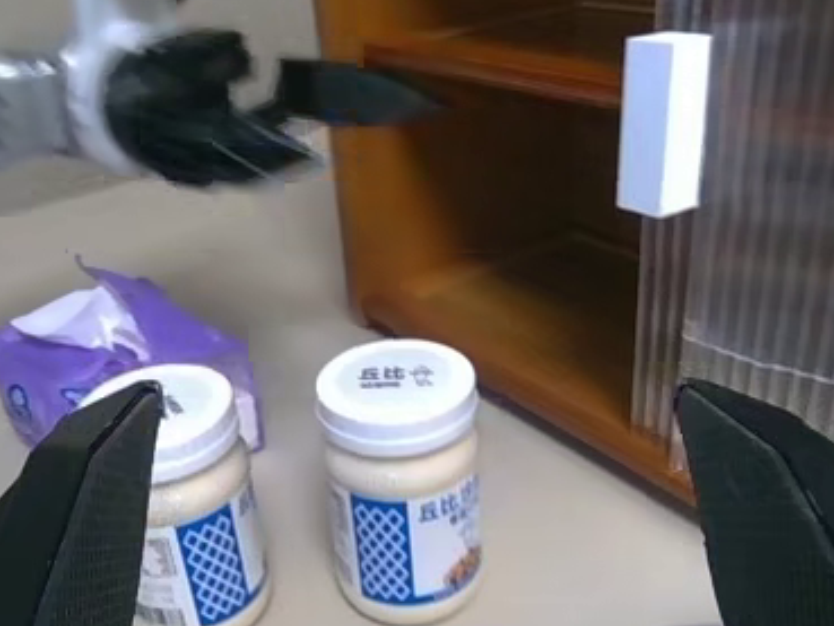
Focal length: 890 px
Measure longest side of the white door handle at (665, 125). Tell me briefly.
57mm, roughly.
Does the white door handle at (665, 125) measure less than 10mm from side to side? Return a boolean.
false
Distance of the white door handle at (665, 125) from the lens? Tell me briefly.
278mm, roughly.
